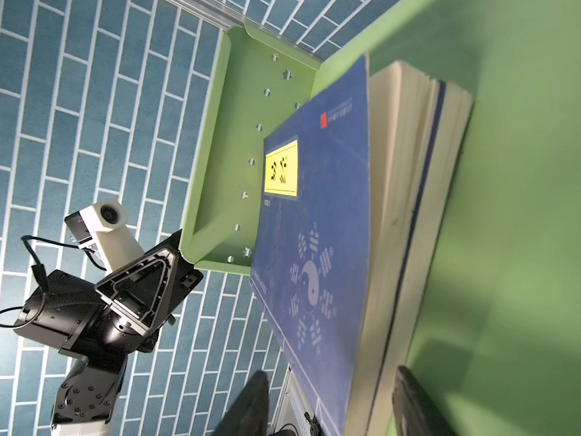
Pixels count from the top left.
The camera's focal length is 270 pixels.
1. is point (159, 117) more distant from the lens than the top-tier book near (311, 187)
Yes
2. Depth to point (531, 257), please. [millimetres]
Roughly 65 millimetres from the viewpoint.
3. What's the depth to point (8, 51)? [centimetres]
Somewhere near 55.3 centimetres.
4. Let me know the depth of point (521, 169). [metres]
Maybe 0.071 metres.
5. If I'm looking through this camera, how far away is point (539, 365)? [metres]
About 0.058 metres from the camera.
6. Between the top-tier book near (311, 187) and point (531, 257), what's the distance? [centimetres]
Around 9.3 centimetres, point to point.
